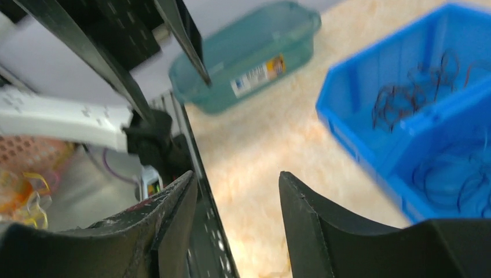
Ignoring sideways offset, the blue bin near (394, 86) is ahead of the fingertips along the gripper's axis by 10.2 inches.
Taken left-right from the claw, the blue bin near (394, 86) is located 10.1 inches to the right.
